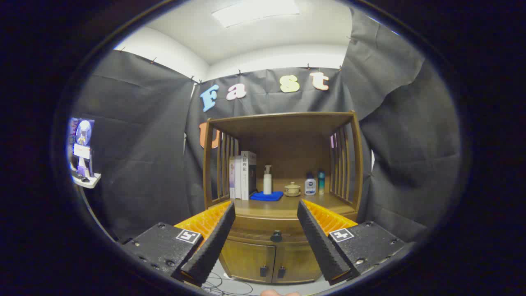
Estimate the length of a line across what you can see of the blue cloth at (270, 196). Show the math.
Real span ≈ 15.1 cm
Opposite edges: (251, 196), (282, 196)
Span in pixels = 282 - 251 = 31 px
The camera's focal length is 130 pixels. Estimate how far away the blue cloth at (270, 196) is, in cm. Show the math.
Depth = focal length * real span / span in pixels = 130 * 15.1 / 31 = 63.3 cm
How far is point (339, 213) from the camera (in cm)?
35.3
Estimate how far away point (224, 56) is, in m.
1.539
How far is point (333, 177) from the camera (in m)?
0.638
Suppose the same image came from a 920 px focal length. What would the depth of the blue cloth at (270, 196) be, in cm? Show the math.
Depth = focal length * real span / span in pixels = 920 * 15.1 / 31 = 448.1 cm
